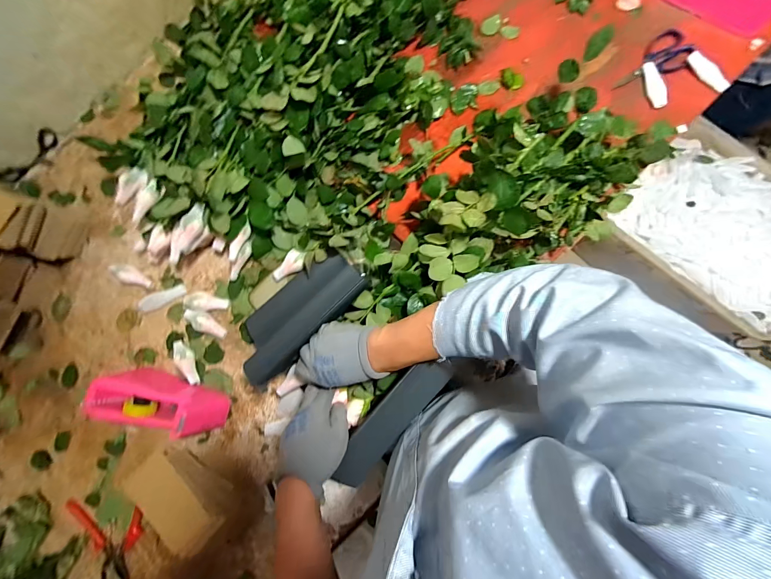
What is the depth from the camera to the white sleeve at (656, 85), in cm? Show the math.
Opposite edges: (649, 61), (660, 108)
Actual size across the view ≈ 9.1 cm
Size in pixels = sqrt((660 - 649)^2 + (108 - 61)^2) = 48 px
Focal length ≈ 340 px
Distance = focal length * actual size / size in pixels = 340 * 9.1 / 48 = 64.5 cm
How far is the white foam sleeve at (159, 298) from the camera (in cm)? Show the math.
Opposite edges: (137, 307), (187, 290)
Actual size across the view ≈ 10.3 cm
Size in pixels = sqrt((187 - 137)^2 + (307 - 290)^2) = 53 px
Distance = focal length * actual size / size in pixels = 340 * 10.3 / 53 = 66.1 cm
